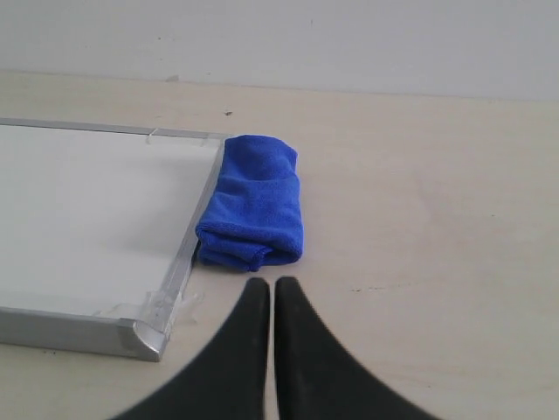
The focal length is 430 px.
Depth estimate for the spot at (452, 218), please. (in centimetres) Reply in plain English.
Somewhere near 41.9 cm.
What's the camera's distance to the spot at (261, 318)? (in centimetres) Reply in plain English.
9.2 cm or so.
Give the pixel coordinates of a blue cloth. Write "null" for anything that's not in the picture.
(253, 210)
Give the pixel coordinates of a whiteboard. Write "null" for anything that's not in the picture.
(87, 219)
